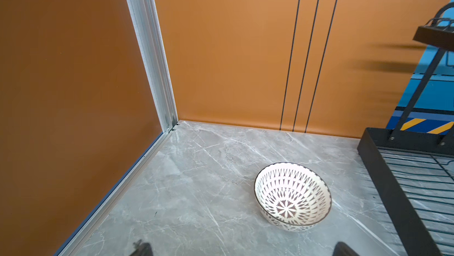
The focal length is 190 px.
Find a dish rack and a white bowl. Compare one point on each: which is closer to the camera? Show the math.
Dish rack: pixel (444, 179), depth ≈ 36.4 cm
White bowl: pixel (293, 196), depth ≈ 32.5 cm
Comparison: 32.5 < 36.4
Closer to the camera: white bowl
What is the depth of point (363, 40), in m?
0.403
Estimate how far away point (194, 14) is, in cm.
42.4
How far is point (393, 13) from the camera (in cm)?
37.0
